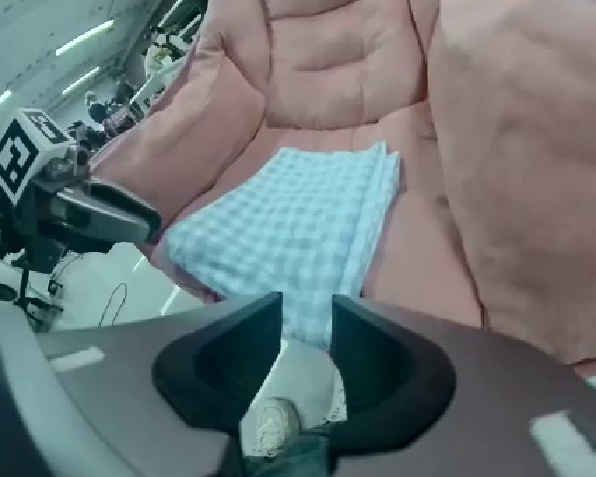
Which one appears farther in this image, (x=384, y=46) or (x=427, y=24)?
(x=384, y=46)

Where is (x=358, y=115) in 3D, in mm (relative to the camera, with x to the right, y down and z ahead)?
(118, -235, 349)

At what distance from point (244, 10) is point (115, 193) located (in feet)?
1.60

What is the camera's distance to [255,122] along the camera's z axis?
40.5cm

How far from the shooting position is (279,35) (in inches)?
13.69

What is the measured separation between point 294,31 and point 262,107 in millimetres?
199

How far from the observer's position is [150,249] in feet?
0.94

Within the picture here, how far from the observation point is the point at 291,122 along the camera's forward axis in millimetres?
410

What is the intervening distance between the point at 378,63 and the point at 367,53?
41 mm

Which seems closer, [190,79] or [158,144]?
[158,144]

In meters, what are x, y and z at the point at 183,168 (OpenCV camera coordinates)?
(-0.175, -0.099, 0.287)

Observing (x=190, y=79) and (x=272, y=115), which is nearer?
(x=190, y=79)

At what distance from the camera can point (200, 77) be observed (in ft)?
1.02

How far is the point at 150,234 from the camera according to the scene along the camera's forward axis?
21.1cm

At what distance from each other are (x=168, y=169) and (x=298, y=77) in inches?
12.87

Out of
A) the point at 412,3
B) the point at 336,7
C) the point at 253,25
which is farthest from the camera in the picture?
the point at 253,25

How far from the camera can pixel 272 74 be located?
38.6cm

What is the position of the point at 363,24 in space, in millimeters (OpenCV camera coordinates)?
(126, -409, 265)

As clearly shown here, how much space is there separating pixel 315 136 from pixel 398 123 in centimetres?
17.0

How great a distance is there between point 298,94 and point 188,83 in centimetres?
22.8

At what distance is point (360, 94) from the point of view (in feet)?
1.07

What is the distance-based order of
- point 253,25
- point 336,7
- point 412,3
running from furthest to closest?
point 253,25
point 336,7
point 412,3

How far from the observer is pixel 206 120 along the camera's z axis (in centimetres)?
31.9
